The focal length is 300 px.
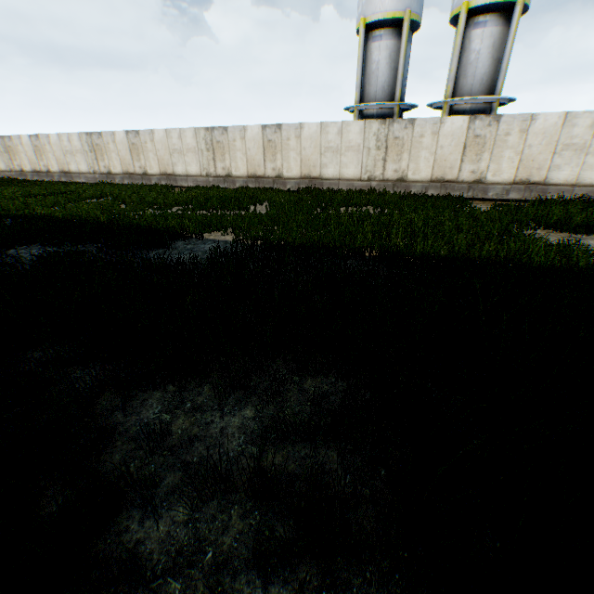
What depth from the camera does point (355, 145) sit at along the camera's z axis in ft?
53.3

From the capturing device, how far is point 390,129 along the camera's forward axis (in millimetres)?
15367

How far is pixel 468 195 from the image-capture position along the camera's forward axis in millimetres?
15266

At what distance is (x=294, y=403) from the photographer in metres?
3.15

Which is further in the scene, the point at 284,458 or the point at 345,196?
the point at 345,196

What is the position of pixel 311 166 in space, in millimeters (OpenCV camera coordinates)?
(852, -7725, 17594)

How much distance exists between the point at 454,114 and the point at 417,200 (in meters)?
9.95

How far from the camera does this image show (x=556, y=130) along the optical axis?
13094 mm

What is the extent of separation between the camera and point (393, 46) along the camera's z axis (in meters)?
18.8

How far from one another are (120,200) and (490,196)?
61.6ft

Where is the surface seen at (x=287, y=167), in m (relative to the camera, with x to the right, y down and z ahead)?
(-0.60, -7.91, 18.14)

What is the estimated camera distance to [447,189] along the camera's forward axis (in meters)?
15.5

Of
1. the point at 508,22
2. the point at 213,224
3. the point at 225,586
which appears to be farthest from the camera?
the point at 508,22

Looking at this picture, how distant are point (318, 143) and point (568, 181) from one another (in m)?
12.2

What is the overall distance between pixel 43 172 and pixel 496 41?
35.3 meters

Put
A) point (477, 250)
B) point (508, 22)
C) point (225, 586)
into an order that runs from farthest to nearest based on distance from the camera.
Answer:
point (508, 22) > point (477, 250) > point (225, 586)

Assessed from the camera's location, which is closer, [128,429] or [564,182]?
[128,429]

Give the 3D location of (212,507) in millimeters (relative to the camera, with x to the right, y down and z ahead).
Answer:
(-640, 1584, 2238)

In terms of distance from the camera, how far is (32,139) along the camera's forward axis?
2512 cm

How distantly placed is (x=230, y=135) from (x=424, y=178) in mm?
11938

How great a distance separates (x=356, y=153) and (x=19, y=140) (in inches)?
1161

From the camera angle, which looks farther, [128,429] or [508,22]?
[508,22]

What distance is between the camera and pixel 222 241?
8.79 m
